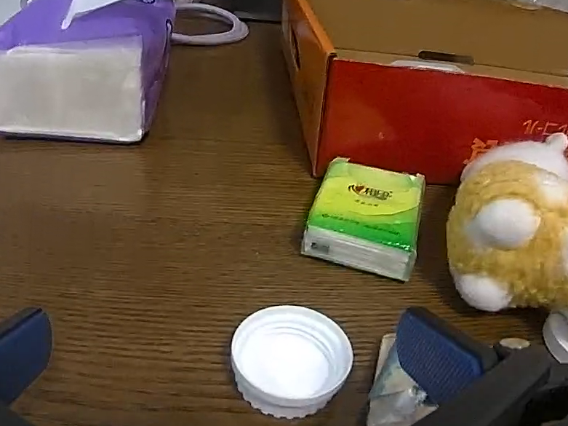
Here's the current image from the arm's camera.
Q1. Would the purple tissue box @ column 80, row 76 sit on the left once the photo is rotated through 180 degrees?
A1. No

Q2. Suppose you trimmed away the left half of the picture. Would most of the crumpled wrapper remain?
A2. Yes

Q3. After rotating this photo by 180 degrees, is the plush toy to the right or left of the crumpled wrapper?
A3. Left

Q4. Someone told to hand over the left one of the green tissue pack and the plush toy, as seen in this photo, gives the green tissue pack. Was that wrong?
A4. No

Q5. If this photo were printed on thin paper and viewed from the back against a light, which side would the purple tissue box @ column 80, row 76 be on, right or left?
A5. Right

